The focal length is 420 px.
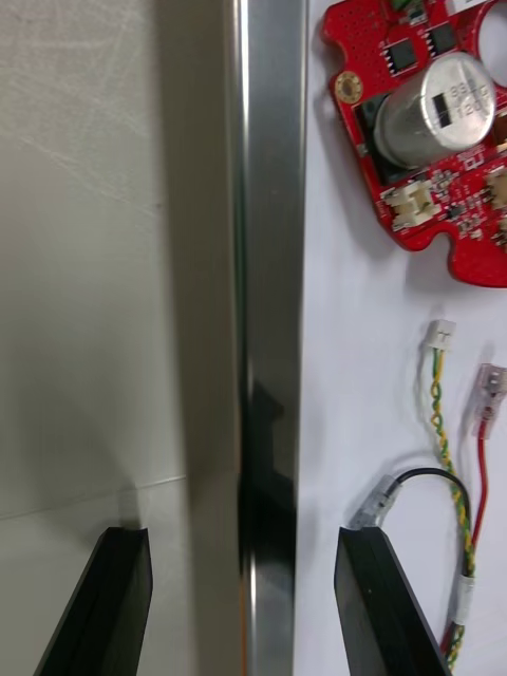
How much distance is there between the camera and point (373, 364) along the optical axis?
0.117 metres

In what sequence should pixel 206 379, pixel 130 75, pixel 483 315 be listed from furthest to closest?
1. pixel 483 315
2. pixel 206 379
3. pixel 130 75

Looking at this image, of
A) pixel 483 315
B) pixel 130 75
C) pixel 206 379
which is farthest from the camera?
pixel 483 315

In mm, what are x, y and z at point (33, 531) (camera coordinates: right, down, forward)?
(-50, 46, 98)

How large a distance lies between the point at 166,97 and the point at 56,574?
0.371ft

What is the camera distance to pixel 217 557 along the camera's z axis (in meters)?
0.119

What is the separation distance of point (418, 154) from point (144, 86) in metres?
0.060

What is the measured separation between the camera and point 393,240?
4.21 inches

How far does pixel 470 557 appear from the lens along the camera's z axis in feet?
0.512

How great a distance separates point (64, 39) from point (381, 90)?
0.065 meters

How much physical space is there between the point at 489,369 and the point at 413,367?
30 millimetres

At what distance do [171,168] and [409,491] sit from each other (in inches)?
4.86

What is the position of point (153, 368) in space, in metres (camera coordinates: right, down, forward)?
(-0.021, 0.007, 0.096)

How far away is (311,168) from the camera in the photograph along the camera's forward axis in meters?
0.094

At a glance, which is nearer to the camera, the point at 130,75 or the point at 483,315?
the point at 130,75

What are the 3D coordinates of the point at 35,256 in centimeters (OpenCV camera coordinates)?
(-4.1, -1.6, 8.1)

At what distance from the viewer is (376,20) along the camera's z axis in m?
0.087

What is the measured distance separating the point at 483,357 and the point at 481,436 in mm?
30

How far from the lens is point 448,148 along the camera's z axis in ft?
0.286

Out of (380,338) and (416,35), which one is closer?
(416,35)

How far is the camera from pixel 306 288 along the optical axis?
0.103 meters

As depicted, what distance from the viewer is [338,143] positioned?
3.74 inches

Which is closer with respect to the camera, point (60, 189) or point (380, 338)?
point (60, 189)
